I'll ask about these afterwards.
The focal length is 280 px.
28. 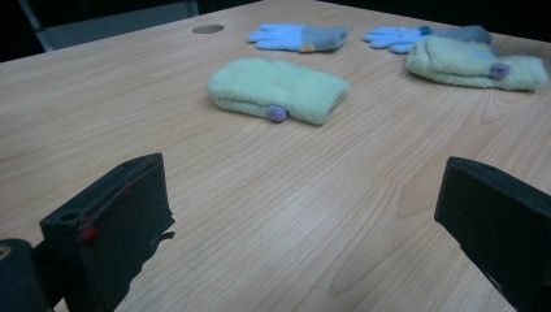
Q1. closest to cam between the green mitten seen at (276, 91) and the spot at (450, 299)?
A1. The spot at (450, 299), it seems.

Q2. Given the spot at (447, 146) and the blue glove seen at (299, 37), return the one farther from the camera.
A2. That would be the blue glove seen at (299, 37).

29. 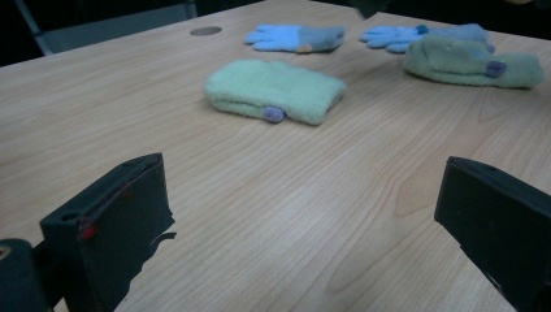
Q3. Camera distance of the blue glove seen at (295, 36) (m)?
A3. 0.362 m from the camera.

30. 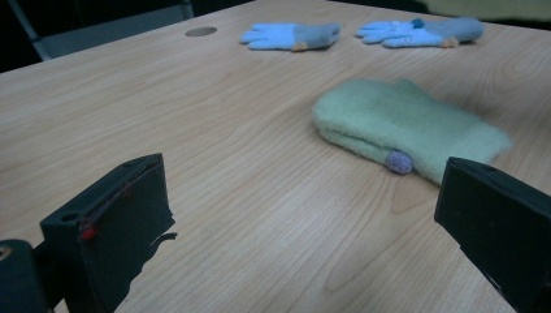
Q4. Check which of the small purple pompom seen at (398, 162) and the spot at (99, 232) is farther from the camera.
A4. The small purple pompom seen at (398, 162) is the farther one.

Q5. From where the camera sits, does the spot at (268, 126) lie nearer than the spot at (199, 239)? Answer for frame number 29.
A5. No

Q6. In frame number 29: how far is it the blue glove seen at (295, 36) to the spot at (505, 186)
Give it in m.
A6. About 0.336 m.

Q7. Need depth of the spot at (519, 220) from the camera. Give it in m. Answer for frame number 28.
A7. It's about 0.064 m away.

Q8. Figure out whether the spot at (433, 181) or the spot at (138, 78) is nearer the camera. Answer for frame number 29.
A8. The spot at (433, 181) is closer.

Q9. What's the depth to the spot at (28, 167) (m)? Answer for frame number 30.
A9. I'd estimate 0.208 m.

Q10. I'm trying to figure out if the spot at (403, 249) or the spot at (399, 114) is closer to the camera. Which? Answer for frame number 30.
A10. The spot at (403, 249), it seems.

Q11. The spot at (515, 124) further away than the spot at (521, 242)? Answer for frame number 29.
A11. Yes

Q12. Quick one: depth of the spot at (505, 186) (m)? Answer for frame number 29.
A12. Depth: 0.069 m.

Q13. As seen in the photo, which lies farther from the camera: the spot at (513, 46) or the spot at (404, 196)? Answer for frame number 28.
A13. I'd go with the spot at (513, 46).

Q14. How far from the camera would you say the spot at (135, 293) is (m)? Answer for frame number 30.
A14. Looks like 0.129 m.

